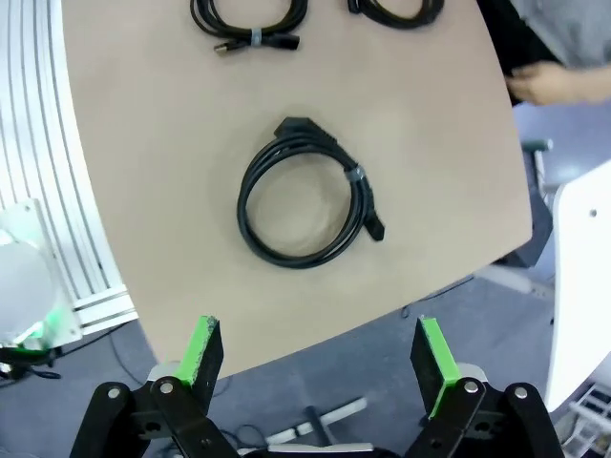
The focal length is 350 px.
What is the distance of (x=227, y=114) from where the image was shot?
359mm

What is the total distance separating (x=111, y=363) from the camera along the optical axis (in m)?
1.206

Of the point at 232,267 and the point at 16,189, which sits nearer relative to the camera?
the point at 232,267

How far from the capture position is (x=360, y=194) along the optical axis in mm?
380

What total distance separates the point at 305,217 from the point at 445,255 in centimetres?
21.1

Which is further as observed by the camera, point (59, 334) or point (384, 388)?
point (384, 388)

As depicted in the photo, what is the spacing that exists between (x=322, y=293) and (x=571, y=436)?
370.3cm

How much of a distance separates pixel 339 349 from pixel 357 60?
4.217 feet

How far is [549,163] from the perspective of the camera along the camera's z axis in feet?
5.430

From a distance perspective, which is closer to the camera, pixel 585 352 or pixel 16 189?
pixel 16 189

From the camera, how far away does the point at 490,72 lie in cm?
44.1

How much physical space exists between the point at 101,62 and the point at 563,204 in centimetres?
78.1

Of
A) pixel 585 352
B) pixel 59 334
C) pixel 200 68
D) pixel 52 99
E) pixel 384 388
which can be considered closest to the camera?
pixel 200 68

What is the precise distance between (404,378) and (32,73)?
179.8 centimetres

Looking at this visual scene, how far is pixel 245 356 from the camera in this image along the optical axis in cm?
40.2

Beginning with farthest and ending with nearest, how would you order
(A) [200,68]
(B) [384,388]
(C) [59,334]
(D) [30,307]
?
(B) [384,388] → (C) [59,334] → (D) [30,307] → (A) [200,68]

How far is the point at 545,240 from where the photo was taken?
3.752 ft

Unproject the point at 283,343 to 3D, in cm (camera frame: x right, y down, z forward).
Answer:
(-2.9, 13.5, 41.2)

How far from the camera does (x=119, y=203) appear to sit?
13.39 inches

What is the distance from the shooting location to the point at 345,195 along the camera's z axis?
0.407m

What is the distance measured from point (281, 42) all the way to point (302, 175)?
0.157 m

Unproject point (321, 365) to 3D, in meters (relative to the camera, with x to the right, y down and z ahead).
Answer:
(0.066, 0.574, 1.439)

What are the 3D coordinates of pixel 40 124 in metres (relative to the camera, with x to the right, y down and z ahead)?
(-0.424, -0.177, 0.414)
